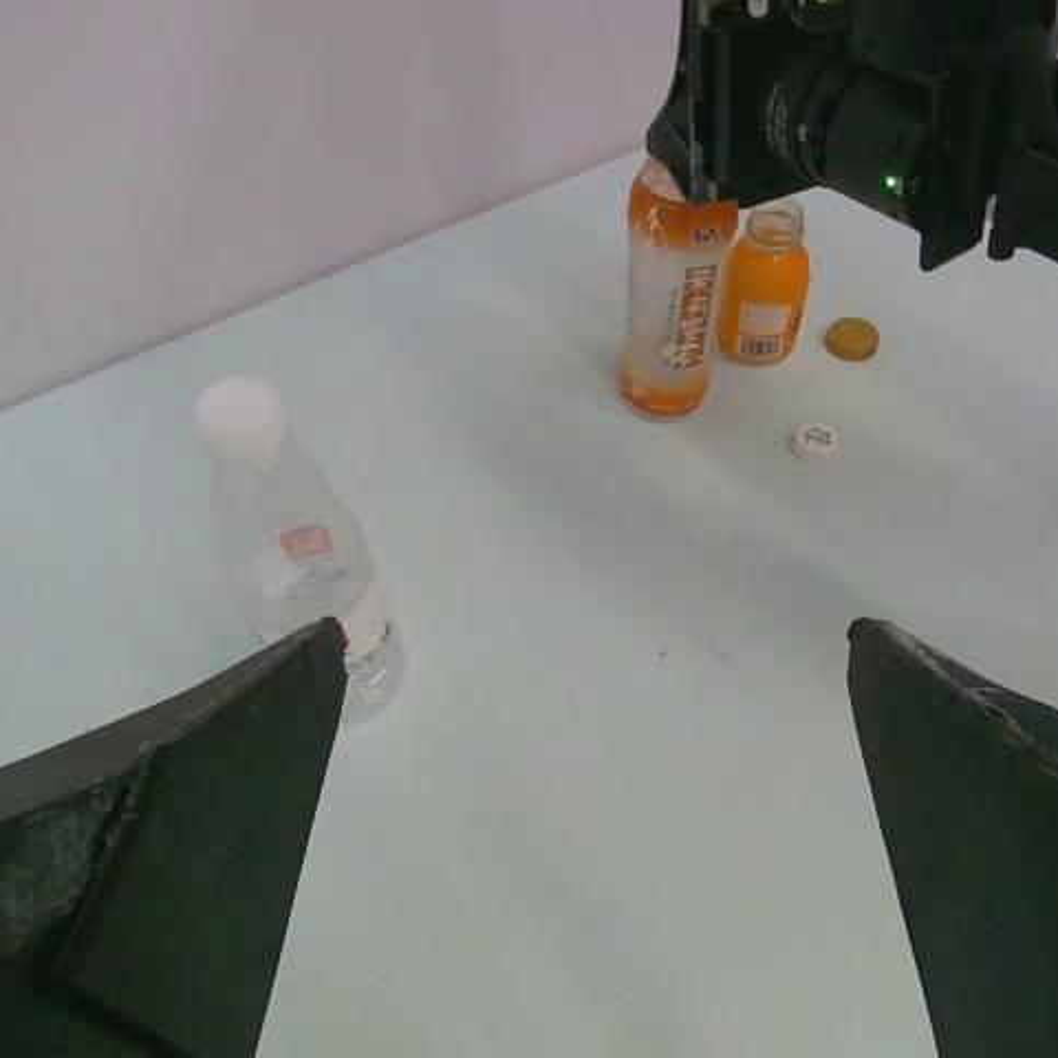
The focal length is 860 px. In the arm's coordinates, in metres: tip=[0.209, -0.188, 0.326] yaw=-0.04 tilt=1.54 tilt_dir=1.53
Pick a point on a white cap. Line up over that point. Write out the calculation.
White cap: pixel (241, 411)
Spot straight below the gripper: (606, 994)
Offset right in the picture ~ -0.135 m
Offset up in the picture ~ 0.159 m
Picture right, in the arm's axes = (cos(yaw), sin(yaw)) = (cos(-0.04), sin(-0.04)) = (0.999, -0.040)
Picture up, in the arm's axes = (-sin(yaw), cos(yaw)) = (0.040, 0.999)
Move = offset right * picture right + offset up * picture up = -0.135 * (0.999, -0.040) + 0.159 * (0.040, 0.999) = (-0.129, 0.164) m
New position = tip + move = (0.209, -0.188) + (-0.129, 0.164) = (0.080, -0.024) m
Length of the move = sqrt((-0.129)**2 + 0.164**2) = 0.209 m
Already lined up (within 0.02 m)? 0.209 >= 0.02, so no
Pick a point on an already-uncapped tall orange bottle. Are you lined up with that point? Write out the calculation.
Already-uncapped tall orange bottle: pixel (668, 320)
Spot straight below the gripper: (606, 994)
Offset right in the picture ~ 0.042 m
Offset up in the picture ~ 0.368 m
Picture right, in the arm's axes = (cos(yaw), sin(yaw)) = (cos(-0.04), sin(-0.04)) = (0.999, -0.040)
Picture up, in the arm's axes = (-sin(yaw), cos(yaw)) = (0.040, 0.999)
Move = offset right * picture right + offset up * picture up = 0.042 * (0.999, -0.040) + 0.368 * (0.040, 0.999) = (0.057, 0.366) m
New position = tip + move = (0.209, -0.188) + (0.057, 0.366) = (0.266, 0.178) m
Length of the move = sqrt(0.057**2 + 0.366**2) = 0.370 m
Lined up (within 0.02 m)? 0.370 >= 0.02, so no
